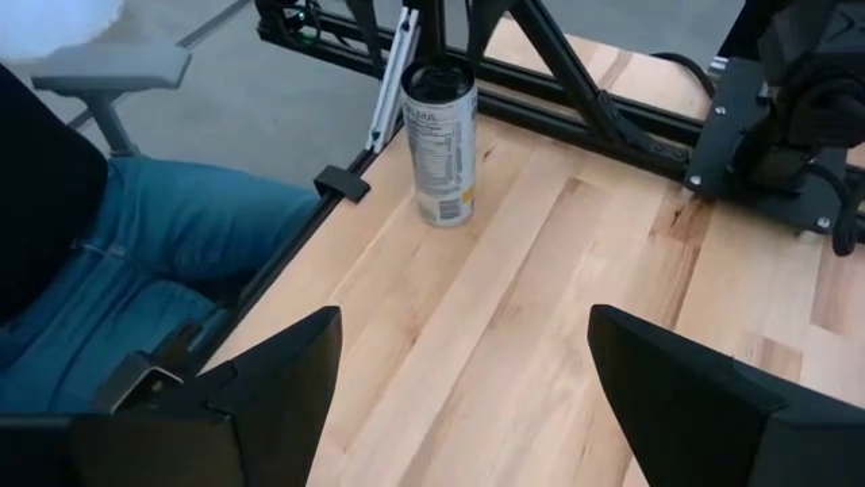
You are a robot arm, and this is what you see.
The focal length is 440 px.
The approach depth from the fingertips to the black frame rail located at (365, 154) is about 16.0 inches.
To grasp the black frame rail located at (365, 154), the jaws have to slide left.
